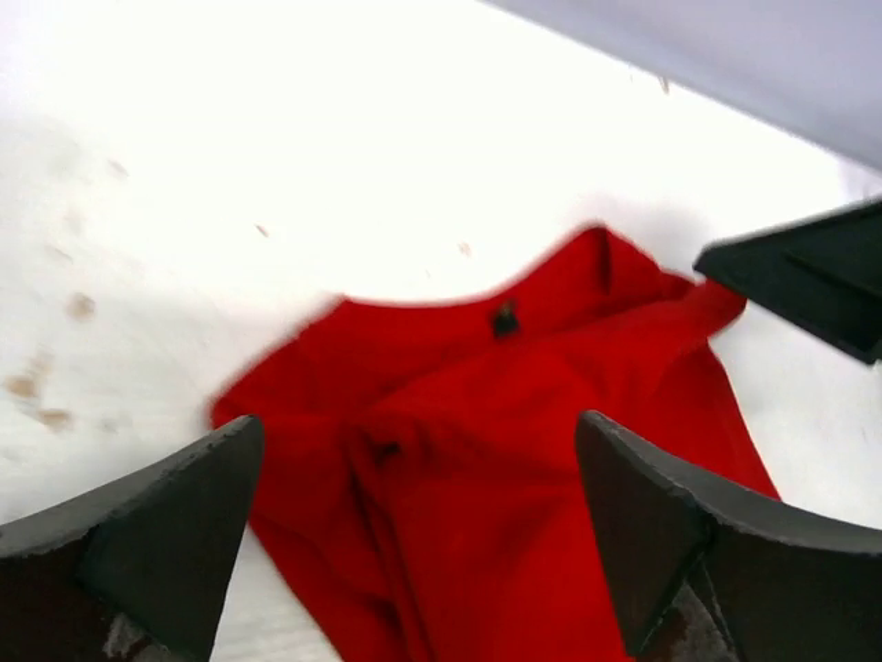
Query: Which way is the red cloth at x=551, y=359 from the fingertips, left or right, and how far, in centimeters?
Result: 5.1 cm right.
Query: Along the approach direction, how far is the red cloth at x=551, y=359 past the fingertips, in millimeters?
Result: 61 mm.
